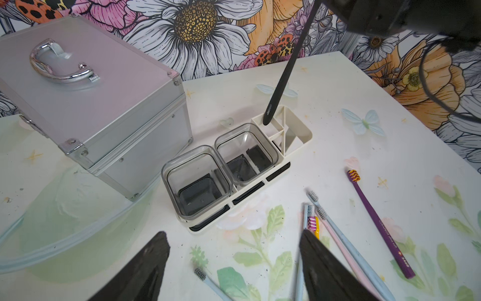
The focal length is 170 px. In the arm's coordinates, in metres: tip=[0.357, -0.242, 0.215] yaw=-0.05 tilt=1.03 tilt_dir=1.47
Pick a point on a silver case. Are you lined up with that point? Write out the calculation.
Silver case: at (91, 104)
Where the gripper would land if lowered straight down: (224, 253)
Offset right in the image ≈ -0.166 m
Offset up in the image ≈ 0.136 m
Image right, in the arm's axes = (cos(yaw), sin(yaw)) = (cos(-0.05), sin(-0.05)) = (0.999, -0.050)
Image up, in the arm's axes = (-sin(yaw), cos(yaw)) = (0.050, 0.999)
Move = offset right * image right + offset up * image up = -0.166 * (0.999, -0.050) + 0.136 * (0.050, 0.999) = (-0.159, 0.144) m
New position = tip + move = (0.357, -0.242) + (-0.159, 0.144) = (0.198, -0.098) m
Length of the move = sqrt((-0.159)^2 + 0.144^2) = 0.215 m
Lined up (within 0.02 m)? 0.215 >= 0.02, so no
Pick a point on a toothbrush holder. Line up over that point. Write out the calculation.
Toothbrush holder: at (305, 135)
Where the gripper would land if lowered straight down: (224, 253)
Offset right in the image ≈ 0.122 m
Offset up in the image ≈ 0.150 m
Image right, in the arm's axes = (cos(yaw), sin(yaw)) = (cos(-0.05), sin(-0.05)) = (0.999, -0.050)
Image up, in the arm's axes = (-sin(yaw), cos(yaw)) = (0.050, 0.999)
Move = offset right * image right + offset up * image up = 0.122 * (0.999, -0.050) + 0.150 * (0.050, 0.999) = (0.129, 0.144) m
New position = tip + move = (0.357, -0.242) + (0.129, 0.144) = (0.486, -0.098) m
Length of the move = sqrt(0.129^2 + 0.144^2) = 0.193 m
Lined up already (within 0.02 m)? 0.193 >= 0.02, so no
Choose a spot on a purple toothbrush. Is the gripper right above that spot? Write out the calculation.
Purple toothbrush: at (379, 221)
Where the gripper would land if lowered straight down: (224, 253)
Offset right in the image ≈ 0.285 m
Offset up in the image ≈ 0.047 m
Image right, in the arm's axes = (cos(yaw), sin(yaw)) = (cos(-0.05), sin(-0.05)) = (0.999, -0.050)
Image up, in the arm's axes = (-sin(yaw), cos(yaw)) = (0.050, 0.999)
Move = offset right * image right + offset up * image up = 0.285 * (0.999, -0.050) + 0.047 * (0.050, 0.999) = (0.287, 0.033) m
New position = tip + move = (0.357, -0.242) + (0.287, 0.033) = (0.644, -0.209) m
Length of the move = sqrt(0.287^2 + 0.033^2) = 0.289 m
Lined up (within 0.02 m)? 0.289 >= 0.02, so no
